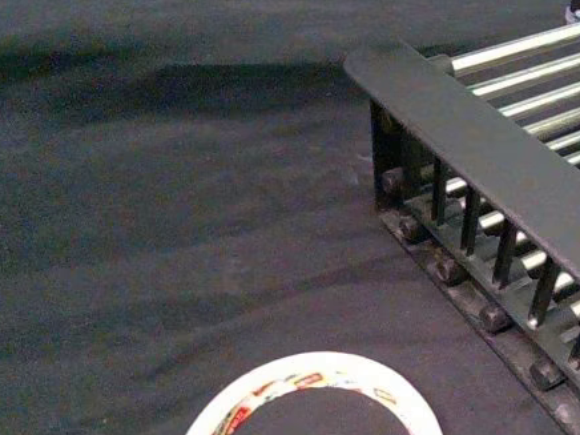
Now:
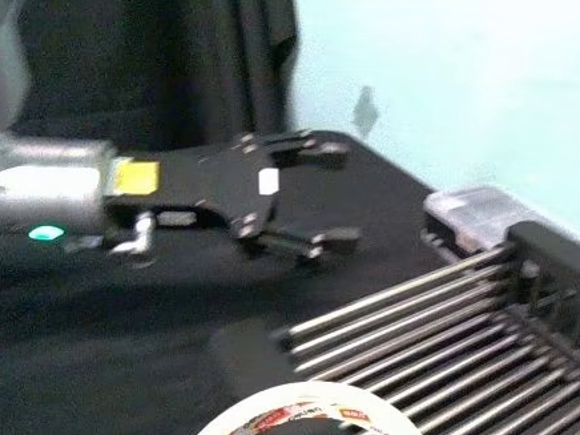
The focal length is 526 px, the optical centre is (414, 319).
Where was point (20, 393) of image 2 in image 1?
[91, 173]
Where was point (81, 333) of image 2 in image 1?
[155, 114]
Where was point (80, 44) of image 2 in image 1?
out of view
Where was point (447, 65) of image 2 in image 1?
out of view
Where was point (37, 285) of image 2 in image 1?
[100, 65]
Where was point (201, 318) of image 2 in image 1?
[296, 101]
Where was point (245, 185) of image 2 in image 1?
out of view
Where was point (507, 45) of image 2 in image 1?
out of view
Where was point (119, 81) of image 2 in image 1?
out of view
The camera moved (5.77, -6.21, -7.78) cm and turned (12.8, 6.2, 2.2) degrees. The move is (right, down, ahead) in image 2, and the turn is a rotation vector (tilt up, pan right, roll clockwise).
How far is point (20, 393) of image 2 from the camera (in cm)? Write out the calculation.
Same point in image 1: (91, 173)
Lens distortion: small
Corrected for the turn = (91, 173) rotated by (-12.8, -6.2, -2.2) degrees = (17, 302)
Disparity in y = 302 - 393 = -91 px
Pixels from centre = 302 - 319 = -17 px
Depth = (focal length * move down - pixels from centre * move ahead) / disparity = (526 * (-6.21) - (-17) * (-7.78)) / (-91) = (-3266.46 - 132.26) / (-91) = -3398.72 / (-91) = 37.3 cm
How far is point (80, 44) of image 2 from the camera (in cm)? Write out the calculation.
Same point in image 1: out of view, so can't triangulate
Depth: about 88.7 cm
